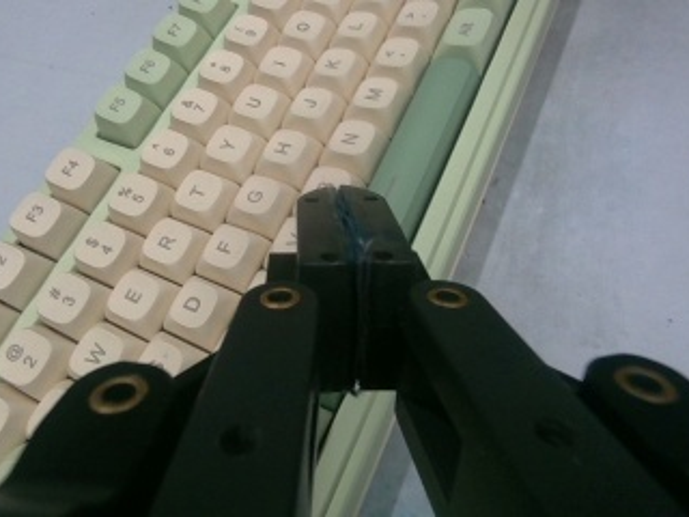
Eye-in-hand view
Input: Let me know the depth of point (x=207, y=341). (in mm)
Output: 125
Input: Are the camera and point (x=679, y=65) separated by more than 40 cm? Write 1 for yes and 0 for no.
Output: 0
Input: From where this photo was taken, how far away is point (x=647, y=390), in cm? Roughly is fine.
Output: 6
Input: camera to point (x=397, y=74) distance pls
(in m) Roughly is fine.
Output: 0.16
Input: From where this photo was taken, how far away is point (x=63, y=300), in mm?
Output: 130
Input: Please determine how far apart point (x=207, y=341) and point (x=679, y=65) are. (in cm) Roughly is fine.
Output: 19
